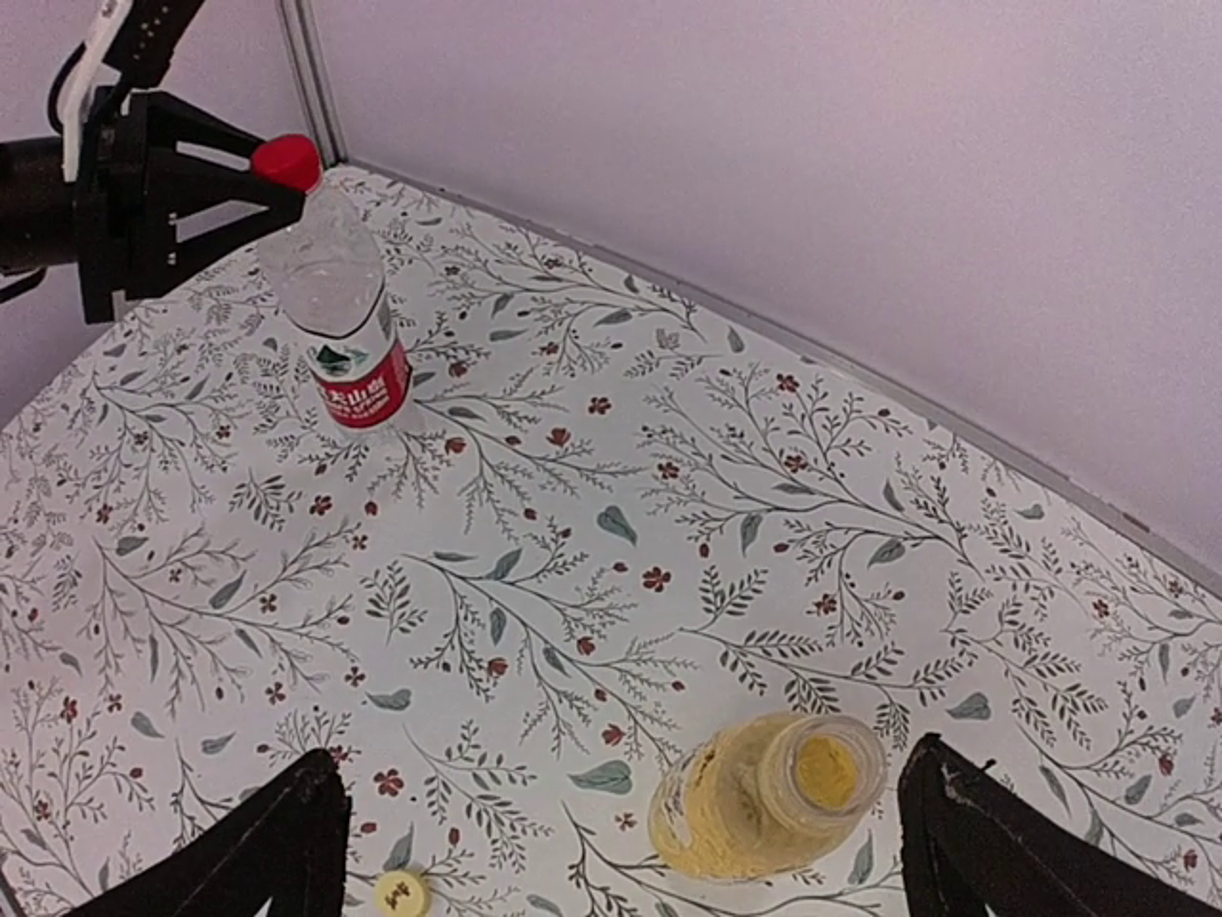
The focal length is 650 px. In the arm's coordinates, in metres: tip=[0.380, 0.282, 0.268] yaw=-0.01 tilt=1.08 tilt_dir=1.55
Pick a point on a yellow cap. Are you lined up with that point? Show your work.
Yellow cap: pixel (401, 893)
Spot straight below the gripper: (617, 847)
Offset right in the picture ≈ -0.113 m
Offset up in the picture ≈ -0.032 m
Picture right, in the arm's axes = (cos(yaw), sin(yaw)) = (cos(-0.01), sin(-0.01)) = (1.000, -0.010)
Picture up, in the arm's axes = (-sin(yaw), cos(yaw)) = (0.010, 1.000)
Move = offset right × picture right + offset up × picture up = -0.113 × (1.000, -0.010) + (-0.032) × (0.010, 1.000) = (-0.113, -0.031) m
Target = tip + move = (0.380, 0.282) + (-0.113, -0.031) = (0.267, 0.251) m
Distance to move = √((-0.113)² + (-0.031)²) = 0.117 m
Lined up (within 0.02 m)? 0.117 ≥ 0.02, so no
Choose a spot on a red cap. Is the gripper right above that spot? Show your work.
Red cap: pixel (287, 161)
Spot straight below the gripper: (617, 847)
Offset right in the picture ≈ -0.142 m
Offset up in the picture ≈ 0.240 m
Picture right, in the arm's axes = (cos(yaw), sin(yaw)) = (cos(-0.01), sin(-0.01)) = (1.000, -0.010)
Picture up, in the arm's axes = (-sin(yaw), cos(yaw)) = (0.010, 1.000)
Move = offset right × picture right + offset up × picture up = -0.142 × (1.000, -0.010) + 0.240 × (0.010, 1.000) = (-0.140, 0.241) m
Target = tip + move = (0.380, 0.282) + (-0.140, 0.241) = (0.240, 0.523) m
Distance to move = √((-0.140)² + 0.241²) = 0.279 m
Lined up (within 0.02 m)? 0.279 ≥ 0.02, so no
